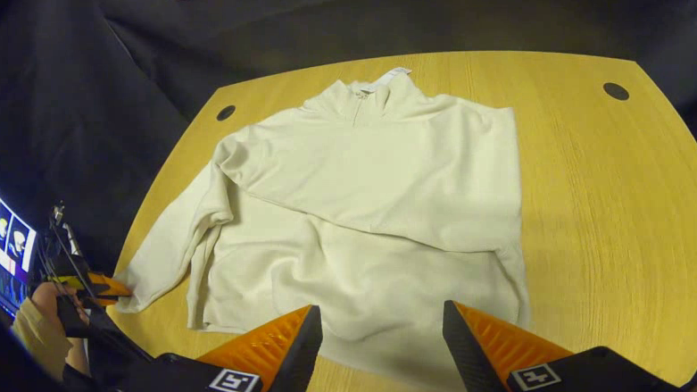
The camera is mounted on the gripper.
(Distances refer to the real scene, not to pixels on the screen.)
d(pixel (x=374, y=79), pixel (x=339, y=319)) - 492 mm
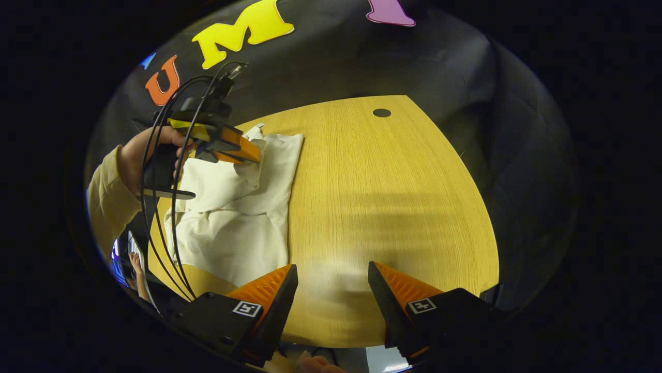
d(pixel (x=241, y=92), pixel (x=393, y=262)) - 734 mm
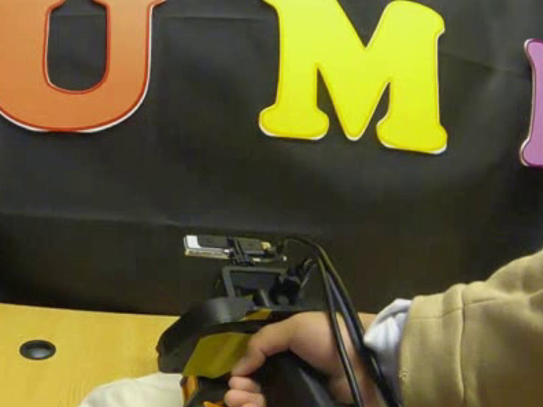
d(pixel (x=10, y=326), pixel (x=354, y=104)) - 693 mm
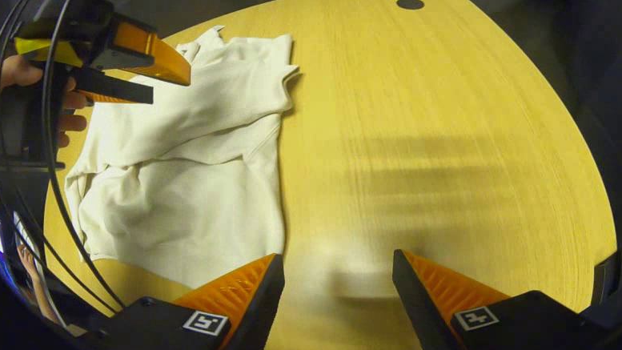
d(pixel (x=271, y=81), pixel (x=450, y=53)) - 271 mm
